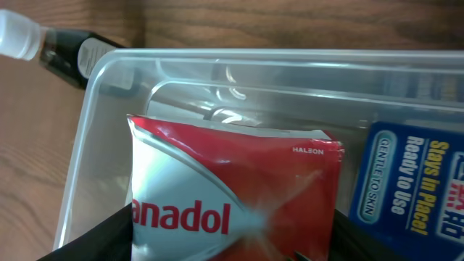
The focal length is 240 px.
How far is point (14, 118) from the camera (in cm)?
40.8
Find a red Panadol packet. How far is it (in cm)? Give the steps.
Position in the image: (234, 183)
Edge pixels: (132, 188), (336, 189)
Apparent size = √((336 - 132)² + (189 - 188)²) = 204 px
True size ≈ 5.9 cm
Depth = focal length · true size / apparent size = 240 · 5.9 / 204 = 6.9 cm
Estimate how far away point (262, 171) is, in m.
0.066
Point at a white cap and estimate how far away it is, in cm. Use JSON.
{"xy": [19, 30], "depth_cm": 16.0}
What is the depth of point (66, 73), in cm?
19.7
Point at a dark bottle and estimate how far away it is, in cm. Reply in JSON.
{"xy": [67, 50], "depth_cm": 19.1}
